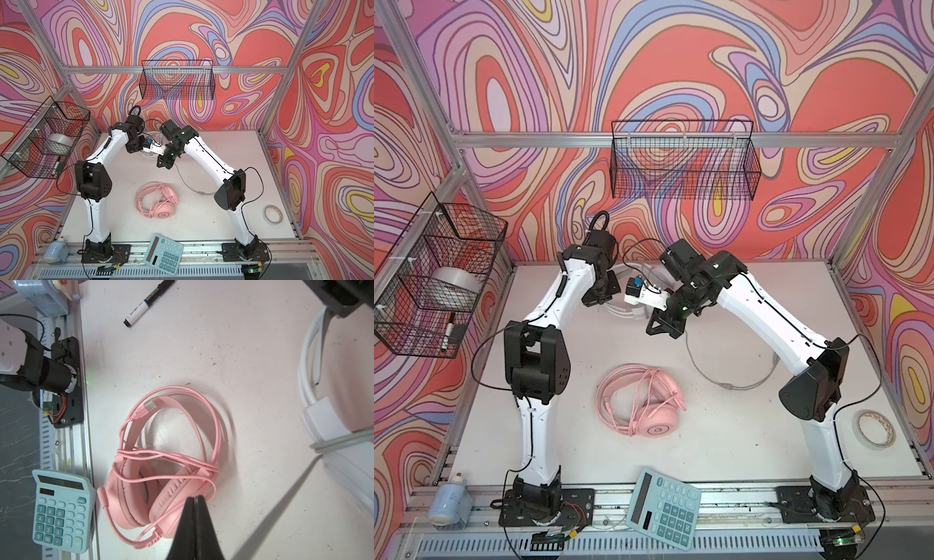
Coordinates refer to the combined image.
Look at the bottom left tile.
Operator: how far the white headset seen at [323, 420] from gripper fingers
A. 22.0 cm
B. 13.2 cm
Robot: B
